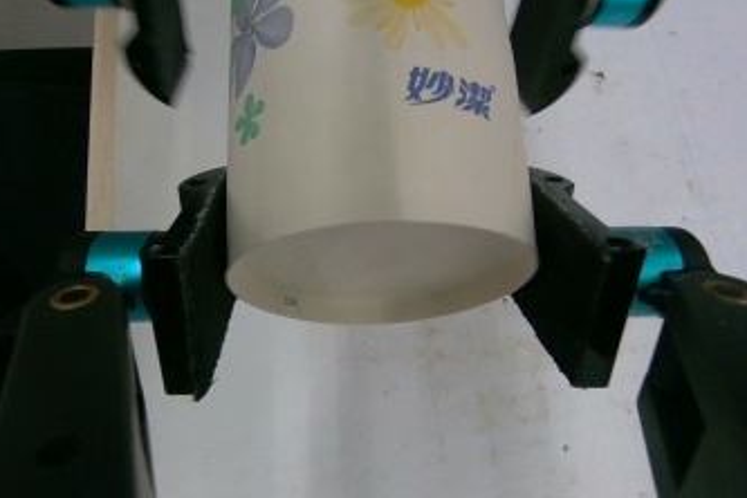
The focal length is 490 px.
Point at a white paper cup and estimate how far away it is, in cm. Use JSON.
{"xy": [380, 216], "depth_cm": 6.8}
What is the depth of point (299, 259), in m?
0.08
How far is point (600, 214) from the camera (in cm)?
24.7
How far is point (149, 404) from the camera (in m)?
0.21
